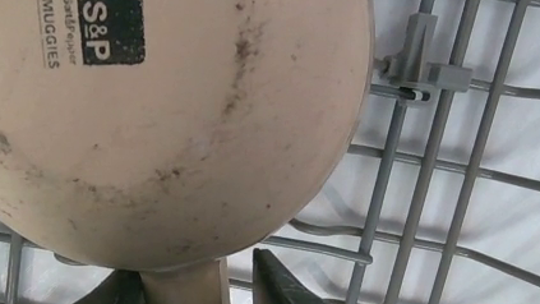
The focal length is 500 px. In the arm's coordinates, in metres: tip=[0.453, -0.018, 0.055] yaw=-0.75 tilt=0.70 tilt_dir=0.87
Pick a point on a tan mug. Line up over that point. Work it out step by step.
Tan mug: at (141, 60)
Where the gripper would land: (200, 263)
Offset right in the picture: about -0.007 m
Offset up in the picture: about 0.053 m
Picture right, in the arm's axes = (cos(yaw), sin(yaw)) = (cos(-0.75), sin(-0.75)) = (0.732, -0.682)
Picture up, in the arm's axes = (-sin(yaw), cos(yaw)) = (0.682, 0.732)
Move = offset right * picture right + offset up * picture up = -0.007 * (0.732, -0.682) + 0.053 * (0.682, 0.732) = (0.031, 0.044) m
New position = tip + move = (0.453, -0.018) + (0.031, 0.044) = (0.484, 0.026) m
Length of the move = sqrt(0.031^2 + 0.044^2) = 0.054 m
Already lined up (within 0.02 m)? 0.054 >= 0.02, so no
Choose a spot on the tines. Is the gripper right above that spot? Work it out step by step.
Tines: at (470, 166)
Where the gripper would land: (200, 263)
Offset right in the picture: about 0.092 m
Offset up in the picture: about 0.026 m
Picture right, in the arm's axes = (cos(yaw), sin(yaw)) = (cos(-0.75), sin(-0.75)) = (0.732, -0.682)
Picture up, in the arm's axes = (-sin(yaw), cos(yaw)) = (0.682, 0.732)
Move = offset right * picture right + offset up * picture up = 0.092 * (0.732, -0.682) + 0.026 * (0.682, 0.732) = (0.085, -0.044) m
New position = tip + move = (0.453, -0.018) + (0.085, -0.044) = (0.538, -0.062) m
Length of the move = sqrt(0.085^2 + (-0.044)^2) = 0.096 m
Lined up (within 0.02 m)? 0.096 >= 0.02, so no
